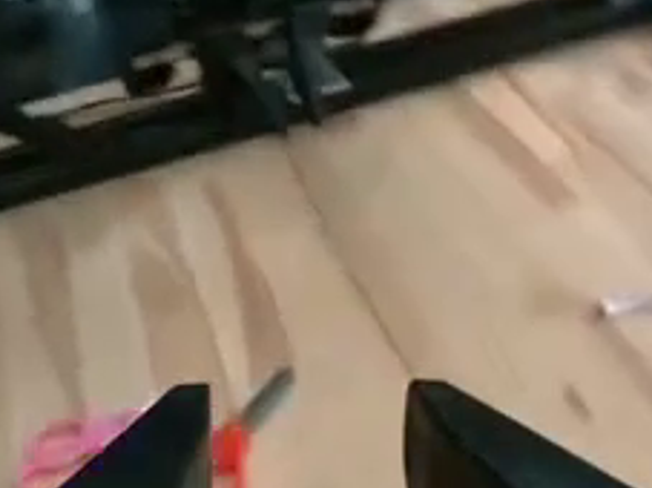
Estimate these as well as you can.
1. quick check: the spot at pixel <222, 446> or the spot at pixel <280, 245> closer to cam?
the spot at pixel <222, 446>
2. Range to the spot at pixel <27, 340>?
about 61.0cm
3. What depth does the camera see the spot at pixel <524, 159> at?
about 70.1cm
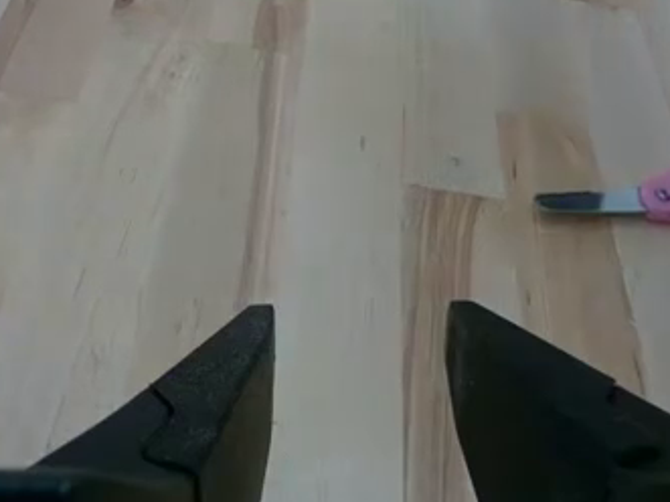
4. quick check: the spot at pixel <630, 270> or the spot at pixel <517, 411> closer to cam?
the spot at pixel <517, 411>
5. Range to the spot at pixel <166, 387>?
about 7.5cm
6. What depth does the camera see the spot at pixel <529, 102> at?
about 29.5cm
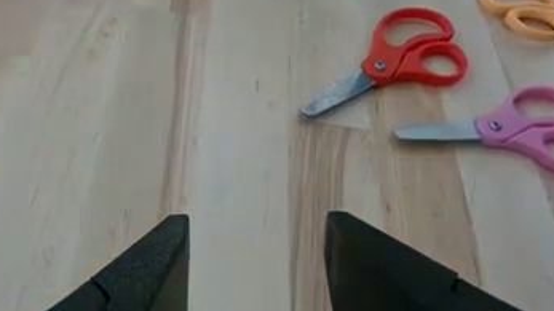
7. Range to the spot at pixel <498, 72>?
about 31.5cm
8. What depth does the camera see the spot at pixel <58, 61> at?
about 24.5cm
